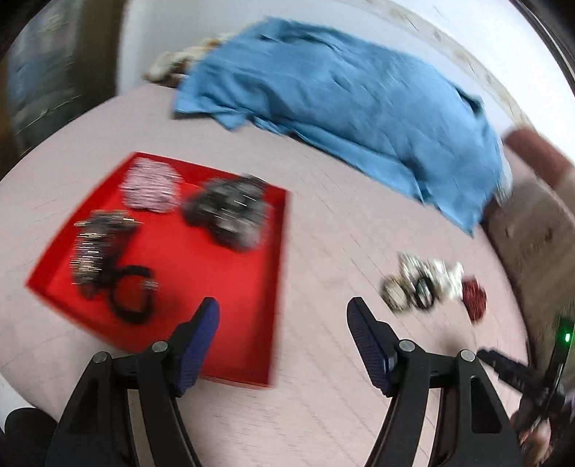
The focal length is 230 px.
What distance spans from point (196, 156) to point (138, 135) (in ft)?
0.520

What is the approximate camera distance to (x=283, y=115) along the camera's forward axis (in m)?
0.506

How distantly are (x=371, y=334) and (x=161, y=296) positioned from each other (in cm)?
17.7

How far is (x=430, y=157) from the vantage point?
19.56 inches

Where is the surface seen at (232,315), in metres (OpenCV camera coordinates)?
(-0.050, 0.074, 0.188)

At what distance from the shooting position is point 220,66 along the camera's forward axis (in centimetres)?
45.0

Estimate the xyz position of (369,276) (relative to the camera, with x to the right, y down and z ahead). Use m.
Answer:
(0.112, 0.058, 0.286)

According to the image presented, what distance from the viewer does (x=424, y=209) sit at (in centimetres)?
49.9

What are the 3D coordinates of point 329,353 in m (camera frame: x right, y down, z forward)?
(0.042, 0.117, 0.195)

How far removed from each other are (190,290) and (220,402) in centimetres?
10.5

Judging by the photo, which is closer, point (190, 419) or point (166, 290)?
point (190, 419)

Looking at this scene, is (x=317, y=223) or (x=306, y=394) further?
(x=317, y=223)

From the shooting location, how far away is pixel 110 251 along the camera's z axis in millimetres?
153

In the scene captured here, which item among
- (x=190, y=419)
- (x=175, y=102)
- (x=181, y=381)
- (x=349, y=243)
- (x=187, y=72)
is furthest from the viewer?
(x=187, y=72)

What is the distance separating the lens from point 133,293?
163mm

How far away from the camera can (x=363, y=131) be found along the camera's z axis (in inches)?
19.54

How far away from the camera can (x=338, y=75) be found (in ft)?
1.572

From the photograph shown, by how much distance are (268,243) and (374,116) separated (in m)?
0.437

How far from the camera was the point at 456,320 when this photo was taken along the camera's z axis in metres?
0.281

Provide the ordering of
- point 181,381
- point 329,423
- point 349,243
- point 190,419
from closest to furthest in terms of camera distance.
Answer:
point 181,381 < point 190,419 < point 329,423 < point 349,243

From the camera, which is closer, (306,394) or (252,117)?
(306,394)

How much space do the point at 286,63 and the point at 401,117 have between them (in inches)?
13.35

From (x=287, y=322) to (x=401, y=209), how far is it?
0.379 meters
